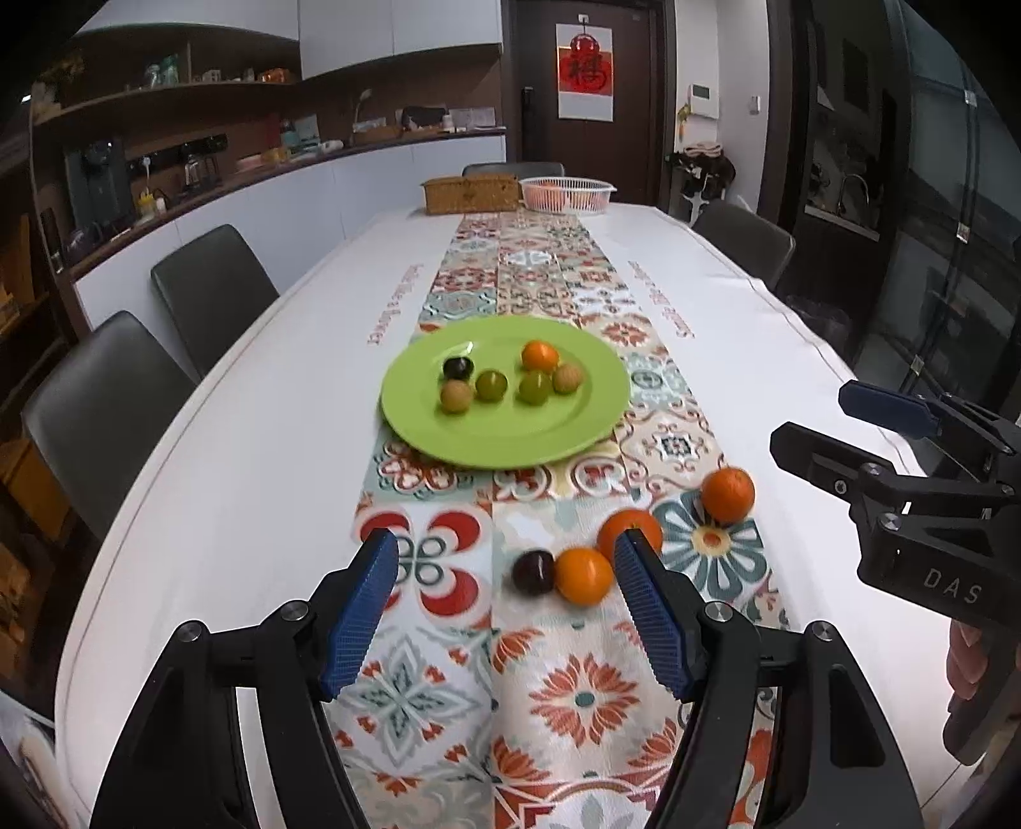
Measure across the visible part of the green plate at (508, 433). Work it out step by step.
True size ≈ 21.4 cm
Edge pixels: (381, 392), (628, 392)
Size in the image = 628 - 381 = 247 px
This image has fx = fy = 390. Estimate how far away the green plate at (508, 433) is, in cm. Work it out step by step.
Distance = focal length * true size / size in the image = 390 * 21.4 / 247 = 33.8 cm
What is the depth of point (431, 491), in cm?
27.8
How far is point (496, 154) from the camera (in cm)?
157.1
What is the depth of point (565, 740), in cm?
15.4
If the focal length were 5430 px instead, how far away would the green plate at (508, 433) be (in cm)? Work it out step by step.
Distance = focal length * true size / size in the image = 5430 * 21.4 / 247 = 470.5 cm
